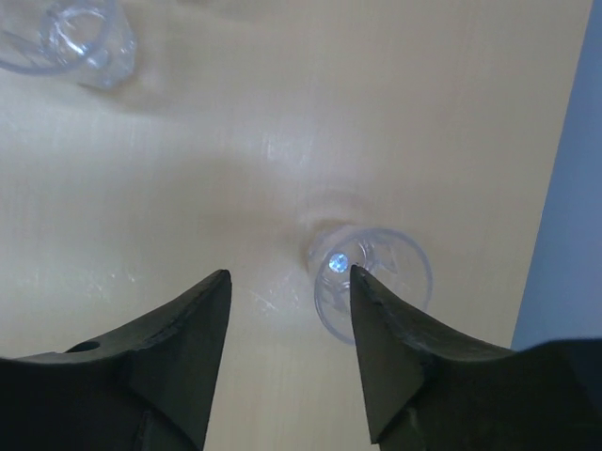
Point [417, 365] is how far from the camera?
0.064 metres
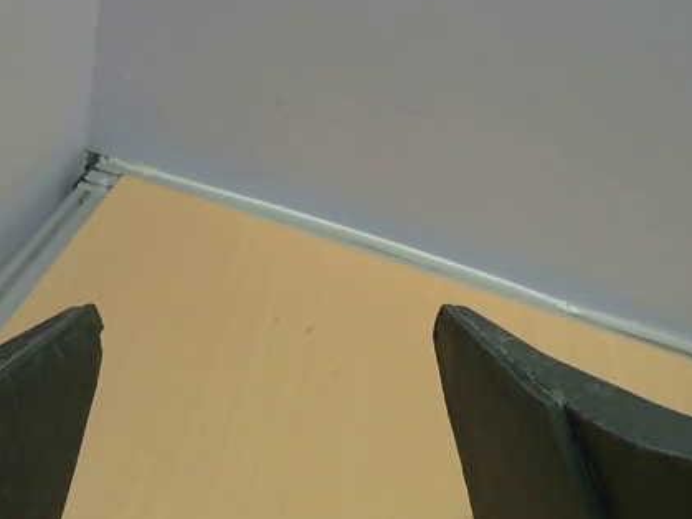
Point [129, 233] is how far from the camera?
0.656 metres
